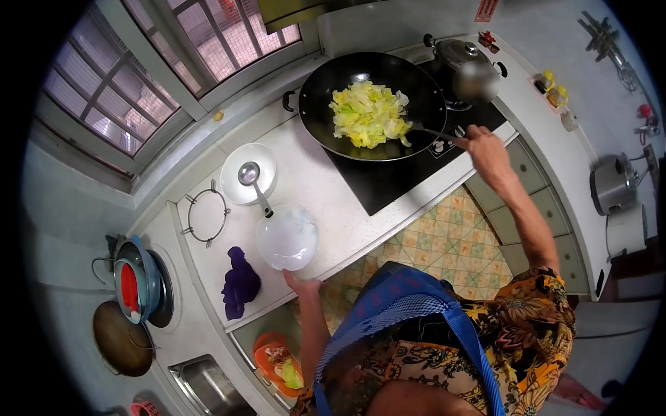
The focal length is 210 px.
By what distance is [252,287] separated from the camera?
0.597 meters

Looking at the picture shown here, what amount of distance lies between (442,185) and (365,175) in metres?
0.352

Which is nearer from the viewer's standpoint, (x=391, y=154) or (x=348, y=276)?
(x=391, y=154)

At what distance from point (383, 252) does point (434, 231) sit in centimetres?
37.6

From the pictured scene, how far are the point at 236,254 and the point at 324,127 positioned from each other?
0.486 m

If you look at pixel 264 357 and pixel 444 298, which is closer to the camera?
pixel 444 298

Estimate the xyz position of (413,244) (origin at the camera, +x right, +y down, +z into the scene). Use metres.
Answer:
(0.429, 0.253, 1.348)

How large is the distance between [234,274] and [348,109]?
0.646m

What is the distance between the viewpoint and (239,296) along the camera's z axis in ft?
1.907

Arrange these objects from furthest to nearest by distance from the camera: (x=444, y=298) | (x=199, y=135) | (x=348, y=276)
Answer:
(x=348, y=276) → (x=199, y=135) → (x=444, y=298)

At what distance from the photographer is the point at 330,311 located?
130.4cm

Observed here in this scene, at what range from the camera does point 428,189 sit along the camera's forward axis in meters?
0.653

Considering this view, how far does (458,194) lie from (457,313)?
138.2 centimetres

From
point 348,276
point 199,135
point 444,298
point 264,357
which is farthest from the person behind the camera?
point 348,276

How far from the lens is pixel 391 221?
0.639 m

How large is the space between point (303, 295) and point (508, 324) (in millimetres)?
439

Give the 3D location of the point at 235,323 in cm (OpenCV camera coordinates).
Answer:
(-38.2, 39.8, 57.2)

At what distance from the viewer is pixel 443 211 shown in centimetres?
138.7

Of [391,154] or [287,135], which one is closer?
[391,154]

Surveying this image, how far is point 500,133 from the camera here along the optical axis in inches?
27.24

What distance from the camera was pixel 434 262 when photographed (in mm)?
1296

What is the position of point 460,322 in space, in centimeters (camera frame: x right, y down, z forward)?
(12.7, 13.3, 19.2)

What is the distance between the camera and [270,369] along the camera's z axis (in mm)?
604
